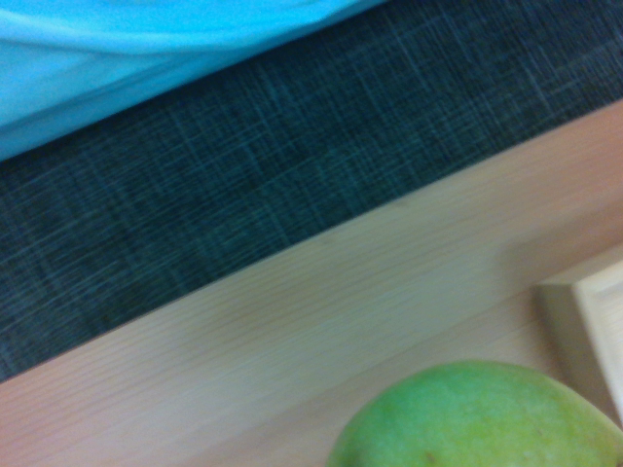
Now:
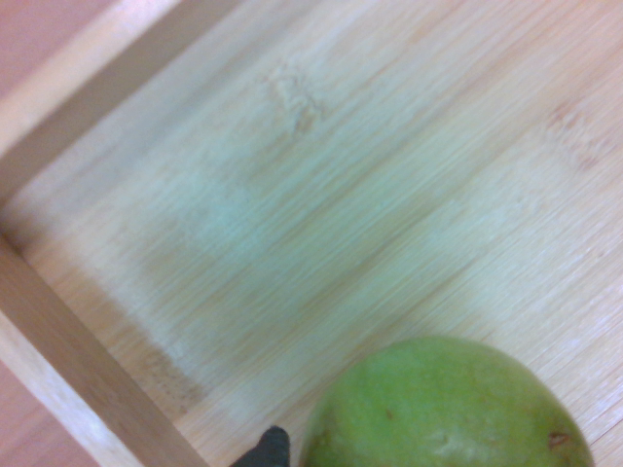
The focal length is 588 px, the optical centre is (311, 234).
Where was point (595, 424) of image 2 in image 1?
out of view
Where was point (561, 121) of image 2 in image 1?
out of view
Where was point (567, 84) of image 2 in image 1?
out of view
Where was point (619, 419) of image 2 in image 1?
out of view
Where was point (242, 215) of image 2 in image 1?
out of view
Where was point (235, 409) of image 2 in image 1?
out of view
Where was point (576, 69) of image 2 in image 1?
out of view
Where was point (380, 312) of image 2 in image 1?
out of view
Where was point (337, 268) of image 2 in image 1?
out of view
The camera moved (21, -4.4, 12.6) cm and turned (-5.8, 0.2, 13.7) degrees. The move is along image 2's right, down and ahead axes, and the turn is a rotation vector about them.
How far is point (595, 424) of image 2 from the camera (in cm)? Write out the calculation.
In image 1: out of view, so can't triangulate
Estimated depth ≈ 17.0 cm
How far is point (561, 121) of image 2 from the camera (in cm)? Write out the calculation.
In image 1: out of view, so can't triangulate
Estimated depth ≈ 16.3 cm
